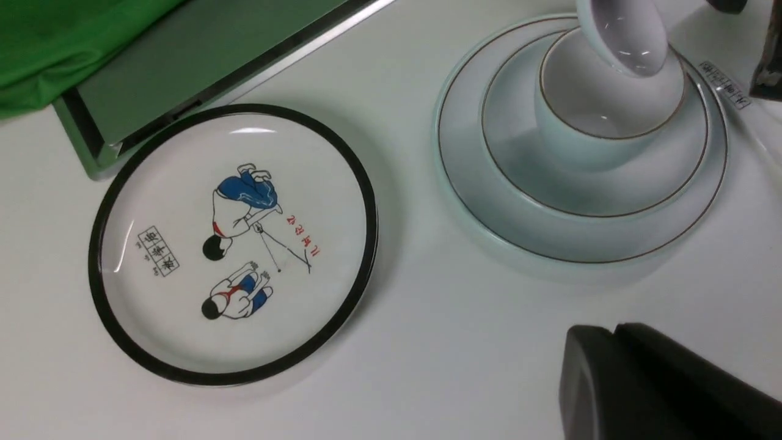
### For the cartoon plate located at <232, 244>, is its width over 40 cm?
no

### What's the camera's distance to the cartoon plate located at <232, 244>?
approximately 371 mm

